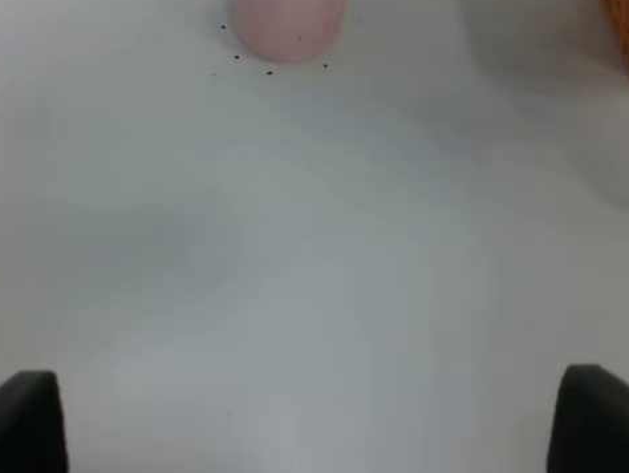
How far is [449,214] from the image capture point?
1.434 ft

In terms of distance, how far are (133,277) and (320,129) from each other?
0.14 meters

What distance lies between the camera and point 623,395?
0.11 m

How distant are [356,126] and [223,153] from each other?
0.258 feet

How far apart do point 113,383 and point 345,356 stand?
110 mm

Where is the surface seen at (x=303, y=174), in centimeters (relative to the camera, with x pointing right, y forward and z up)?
(-0.6, 44.2, 3.4)

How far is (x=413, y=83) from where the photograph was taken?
483 millimetres

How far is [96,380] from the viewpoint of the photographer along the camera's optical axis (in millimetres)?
370

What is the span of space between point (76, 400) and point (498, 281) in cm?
21.6

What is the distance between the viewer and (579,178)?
18.02 inches

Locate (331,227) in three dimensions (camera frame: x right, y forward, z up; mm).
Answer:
(9, 426, 5)

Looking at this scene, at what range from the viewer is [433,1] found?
0.52 m

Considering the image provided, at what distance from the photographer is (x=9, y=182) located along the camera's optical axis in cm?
42.1

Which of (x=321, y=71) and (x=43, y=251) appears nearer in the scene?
(x=43, y=251)

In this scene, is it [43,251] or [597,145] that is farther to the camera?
[597,145]

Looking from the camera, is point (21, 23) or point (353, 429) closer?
point (353, 429)

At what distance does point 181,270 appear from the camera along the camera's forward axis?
1.326 ft

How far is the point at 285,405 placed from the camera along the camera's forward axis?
37.3cm

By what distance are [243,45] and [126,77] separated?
0.240 ft

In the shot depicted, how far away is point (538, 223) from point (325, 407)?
6.20 inches

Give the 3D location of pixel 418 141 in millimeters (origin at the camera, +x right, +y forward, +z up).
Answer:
(59, 461, 54)
